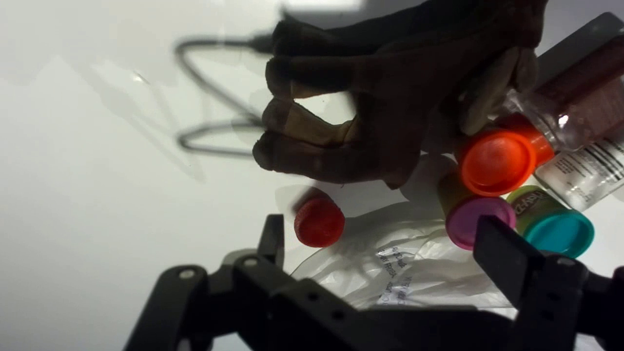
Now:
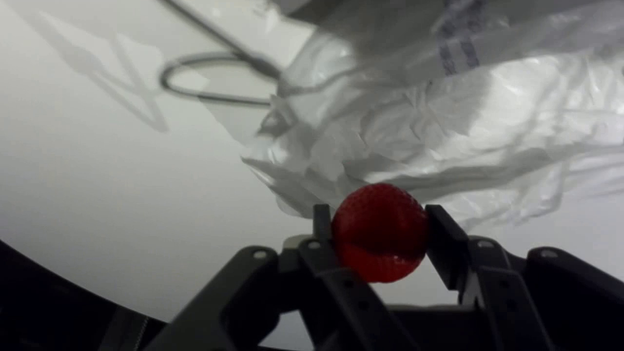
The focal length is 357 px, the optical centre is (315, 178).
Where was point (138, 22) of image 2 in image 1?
[177, 250]
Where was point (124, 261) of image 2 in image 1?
out of view
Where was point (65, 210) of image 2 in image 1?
out of view
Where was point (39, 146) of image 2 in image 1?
[81, 321]
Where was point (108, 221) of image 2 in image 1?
out of view
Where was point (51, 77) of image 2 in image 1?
[105, 278]
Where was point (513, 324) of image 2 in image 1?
on the gripper
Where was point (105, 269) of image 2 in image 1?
out of view
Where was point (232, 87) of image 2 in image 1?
hidden
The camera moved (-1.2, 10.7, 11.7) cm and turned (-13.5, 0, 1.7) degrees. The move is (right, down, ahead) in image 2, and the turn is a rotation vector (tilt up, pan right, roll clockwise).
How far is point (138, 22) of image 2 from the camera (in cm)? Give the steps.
Match in image 1: (177, 250)
Lens distortion: small
Without the rotation = (177, 250) rotated by (13.5, 0, -1.7) degrees = (181, 169)
Shift in y = 169 - 22 = 147 px
Pixels from centre = 169 - 178 = -9 px
Depth = (focal length · move down - pixels from centre · move ahead) / shift = (357 · 10.7 - (-9) · 11.7) / 147 = (3819.9 - (-105.3)) / 147 = 3925.2 / 147 = 26.7 cm
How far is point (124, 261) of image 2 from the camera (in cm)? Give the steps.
Match in image 1: out of view, so can't triangulate
Depth by eye ≈ 47.8 cm
